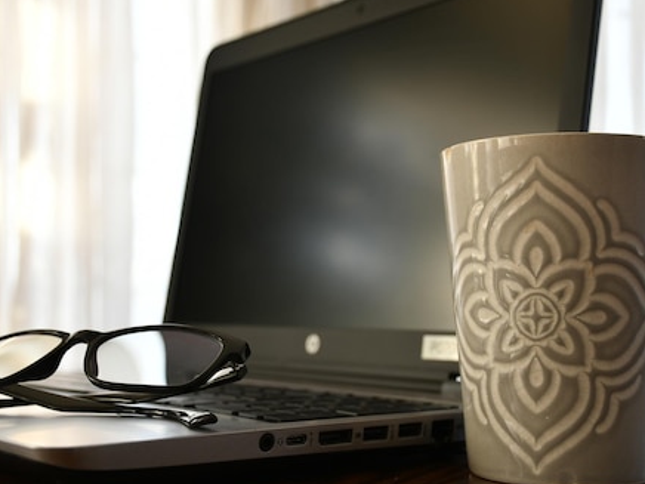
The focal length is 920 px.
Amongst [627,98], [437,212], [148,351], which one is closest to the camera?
[148,351]

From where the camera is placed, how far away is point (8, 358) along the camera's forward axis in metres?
0.57

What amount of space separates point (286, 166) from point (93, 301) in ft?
4.07

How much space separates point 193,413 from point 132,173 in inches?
67.4

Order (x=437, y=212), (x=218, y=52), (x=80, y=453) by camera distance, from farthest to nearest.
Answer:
(x=218, y=52) > (x=437, y=212) > (x=80, y=453)

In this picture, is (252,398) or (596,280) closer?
(596,280)

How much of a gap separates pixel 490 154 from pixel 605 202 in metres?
0.06

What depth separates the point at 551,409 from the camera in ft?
1.35

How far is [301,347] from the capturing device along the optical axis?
0.84 meters

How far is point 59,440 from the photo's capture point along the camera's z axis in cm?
39

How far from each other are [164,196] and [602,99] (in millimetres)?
987

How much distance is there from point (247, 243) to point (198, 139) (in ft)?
0.59

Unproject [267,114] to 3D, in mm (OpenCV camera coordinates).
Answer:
(-57, -132, 965)

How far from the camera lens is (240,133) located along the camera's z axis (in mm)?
1000

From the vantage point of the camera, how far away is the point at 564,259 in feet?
1.35

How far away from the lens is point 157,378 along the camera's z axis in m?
0.51

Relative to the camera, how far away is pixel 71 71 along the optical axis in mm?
2040

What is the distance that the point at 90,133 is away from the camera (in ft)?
6.77

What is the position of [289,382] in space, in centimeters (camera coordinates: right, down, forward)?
(-3, 12, 81)

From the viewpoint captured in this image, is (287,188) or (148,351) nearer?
(148,351)

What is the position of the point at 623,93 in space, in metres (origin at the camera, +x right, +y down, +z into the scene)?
(0.58, -0.28, 1.75)

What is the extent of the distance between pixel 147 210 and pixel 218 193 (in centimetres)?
115
